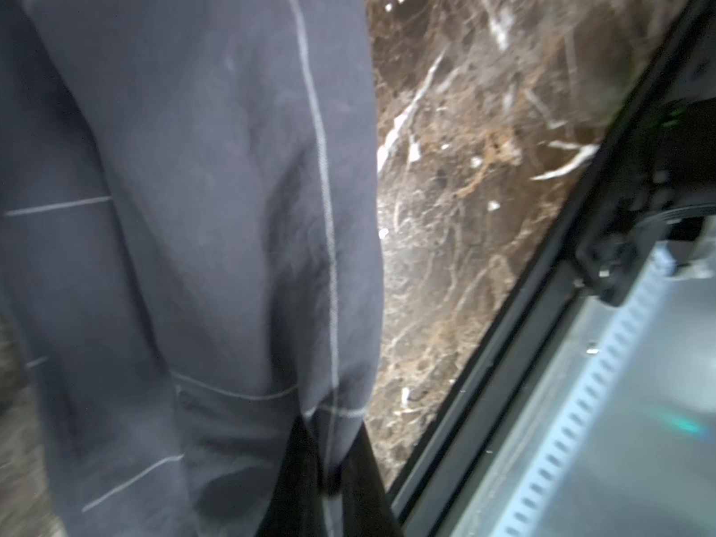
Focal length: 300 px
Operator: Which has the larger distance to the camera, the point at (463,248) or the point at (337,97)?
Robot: the point at (463,248)
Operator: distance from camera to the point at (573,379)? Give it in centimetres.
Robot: roughly 23cm
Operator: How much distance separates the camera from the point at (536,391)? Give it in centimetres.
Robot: roughly 22cm
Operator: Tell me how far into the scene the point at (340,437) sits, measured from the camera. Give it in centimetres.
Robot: roughly 8cm
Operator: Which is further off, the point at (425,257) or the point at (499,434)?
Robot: the point at (499,434)
